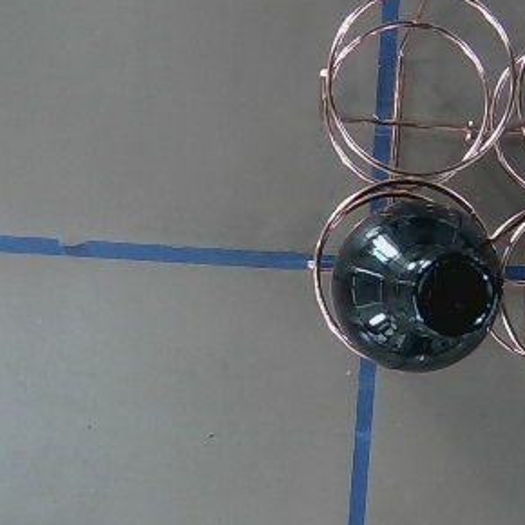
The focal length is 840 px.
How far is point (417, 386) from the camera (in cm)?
51.1
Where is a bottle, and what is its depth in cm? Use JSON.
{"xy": [415, 268], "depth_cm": 25.9}
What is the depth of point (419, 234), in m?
0.33
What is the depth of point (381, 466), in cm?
51.6
